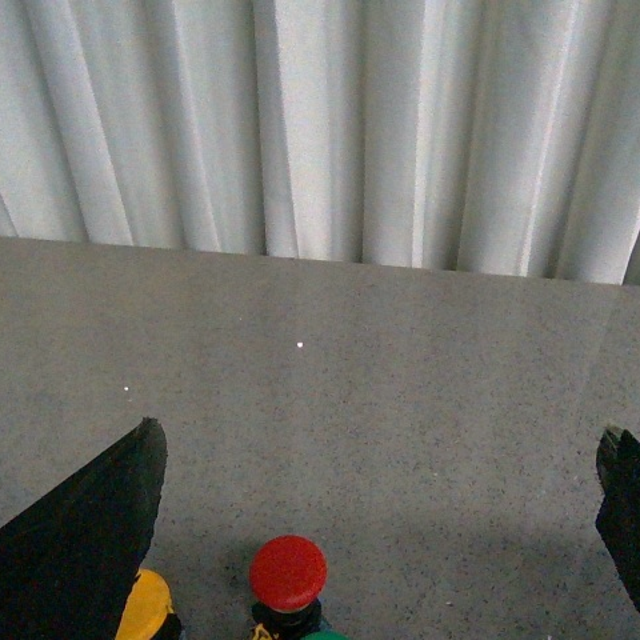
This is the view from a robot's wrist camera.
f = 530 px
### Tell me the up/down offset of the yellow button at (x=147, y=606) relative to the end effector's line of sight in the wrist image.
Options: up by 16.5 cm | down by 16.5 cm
down by 16.5 cm

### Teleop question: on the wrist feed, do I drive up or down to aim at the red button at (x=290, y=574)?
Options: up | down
down

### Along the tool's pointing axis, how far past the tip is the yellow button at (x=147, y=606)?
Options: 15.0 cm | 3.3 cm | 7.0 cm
7.0 cm

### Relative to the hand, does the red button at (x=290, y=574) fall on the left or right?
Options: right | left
left

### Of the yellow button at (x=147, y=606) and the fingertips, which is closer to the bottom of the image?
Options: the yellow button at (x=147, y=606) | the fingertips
the yellow button at (x=147, y=606)

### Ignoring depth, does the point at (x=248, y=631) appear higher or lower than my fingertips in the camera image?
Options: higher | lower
lower

